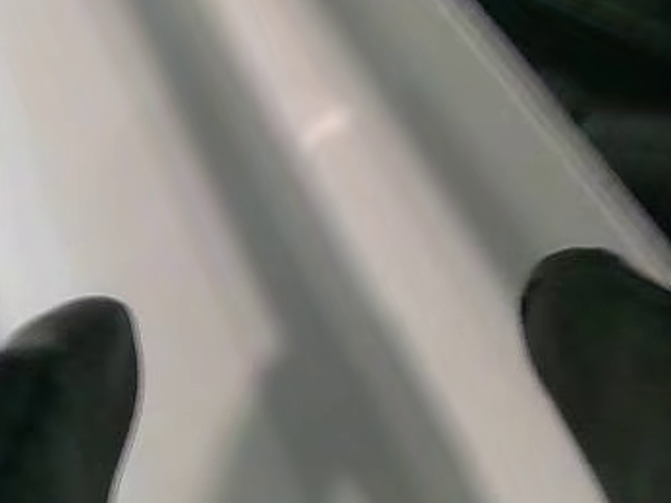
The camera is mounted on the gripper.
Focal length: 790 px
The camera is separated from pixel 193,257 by 16.1 cm.
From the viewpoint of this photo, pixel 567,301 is 9.5 cm away.
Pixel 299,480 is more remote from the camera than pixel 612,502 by 5.9 cm.
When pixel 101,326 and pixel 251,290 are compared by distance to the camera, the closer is pixel 101,326.
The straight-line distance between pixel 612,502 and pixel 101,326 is 5.9 cm.
